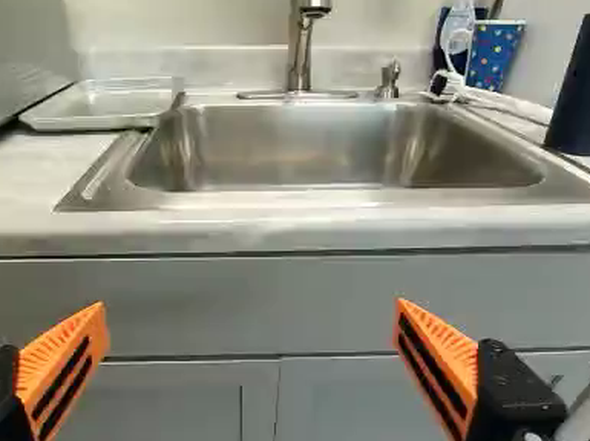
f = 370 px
To centre the soap pump, which direction would be counterproductive to pan, right or left?
Left.

Sweeping your eyes across from the right edge, would the soap pump be seen before or after the midpoint?
Before.

